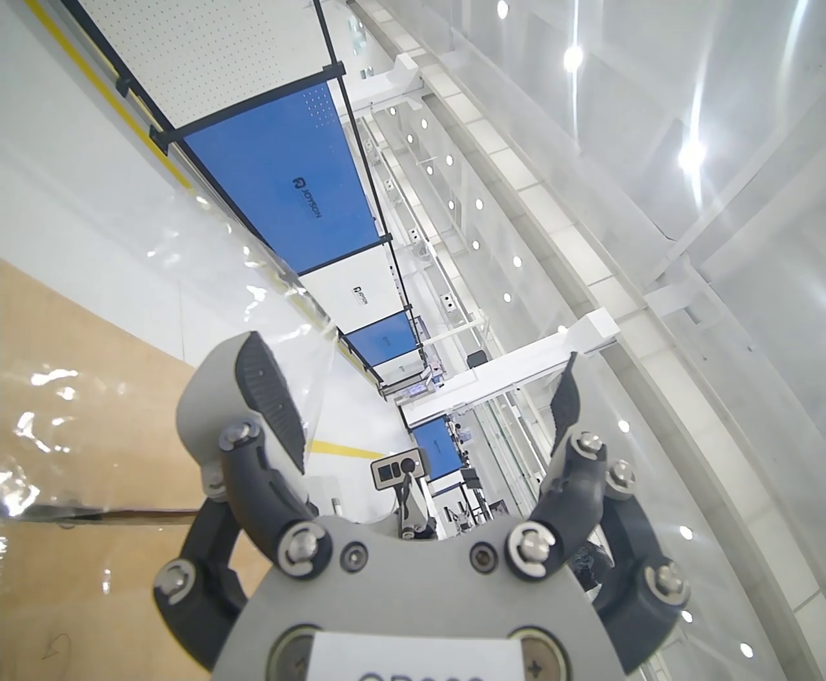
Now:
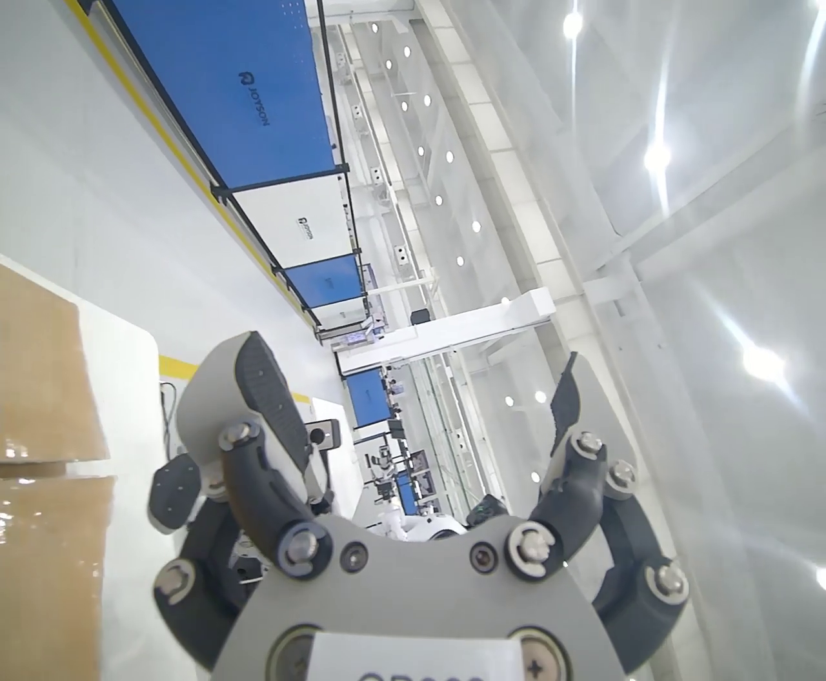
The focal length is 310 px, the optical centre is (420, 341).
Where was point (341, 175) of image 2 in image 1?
[385, 243]
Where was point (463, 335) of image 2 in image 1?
[523, 371]
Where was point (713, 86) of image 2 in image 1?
[729, 76]
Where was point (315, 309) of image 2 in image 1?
[376, 367]
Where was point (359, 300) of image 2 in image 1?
[415, 353]
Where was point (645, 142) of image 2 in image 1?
[675, 145]
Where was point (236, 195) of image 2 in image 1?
[301, 278]
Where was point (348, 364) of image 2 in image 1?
[413, 416]
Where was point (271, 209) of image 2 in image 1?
[330, 285]
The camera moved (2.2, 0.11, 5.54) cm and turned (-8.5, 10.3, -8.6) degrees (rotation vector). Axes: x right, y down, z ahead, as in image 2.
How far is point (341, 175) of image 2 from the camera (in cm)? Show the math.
Match in image 1: (385, 243)
Lens distortion: small
With the camera's turn undone = (385, 243) rotated by (8.5, -10.3, 8.6) degrees = (343, 176)
Shift in x = 343 - 341 = 2 px, too small to triangulate
Estimated depth ≈ 281.2 cm
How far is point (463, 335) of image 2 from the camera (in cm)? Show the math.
Match in image 1: (523, 371)
Lens distortion: small
With the camera's turn undone = (523, 371) rotated by (8.5, -10.3, 8.6) degrees = (462, 335)
Shift in x = 462 - 463 = -1 px, too small to triangulate
Estimated depth ≈ 777.6 cm
